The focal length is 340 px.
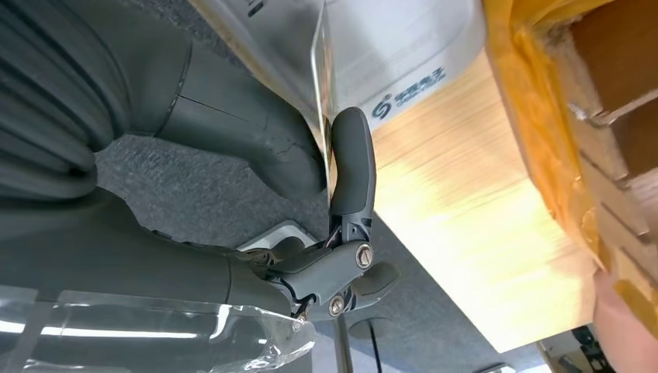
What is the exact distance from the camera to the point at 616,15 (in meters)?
0.127

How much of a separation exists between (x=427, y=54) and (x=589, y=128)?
67 millimetres

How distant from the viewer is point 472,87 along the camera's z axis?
7.47 inches

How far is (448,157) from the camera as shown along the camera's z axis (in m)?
0.223

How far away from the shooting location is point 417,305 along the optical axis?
2059 millimetres

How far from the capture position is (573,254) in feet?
1.064

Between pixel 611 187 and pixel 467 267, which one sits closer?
pixel 611 187

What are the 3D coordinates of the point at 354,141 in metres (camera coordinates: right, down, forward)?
(0.010, -0.018, 0.127)

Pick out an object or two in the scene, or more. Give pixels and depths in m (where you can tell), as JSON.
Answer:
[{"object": "card", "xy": [322, 70]}, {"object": "reader", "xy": [404, 54], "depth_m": 0.142}]

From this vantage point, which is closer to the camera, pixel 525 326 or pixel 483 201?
pixel 483 201

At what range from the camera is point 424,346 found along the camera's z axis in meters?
2.534

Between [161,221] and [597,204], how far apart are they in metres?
1.422

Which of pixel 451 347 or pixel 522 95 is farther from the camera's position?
pixel 451 347

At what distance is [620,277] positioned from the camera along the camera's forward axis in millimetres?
169

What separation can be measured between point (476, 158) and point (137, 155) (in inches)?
44.92

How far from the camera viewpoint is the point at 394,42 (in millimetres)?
137

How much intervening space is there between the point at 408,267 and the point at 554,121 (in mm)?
1696

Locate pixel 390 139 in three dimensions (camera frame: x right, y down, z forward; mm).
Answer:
(38, -32, 208)
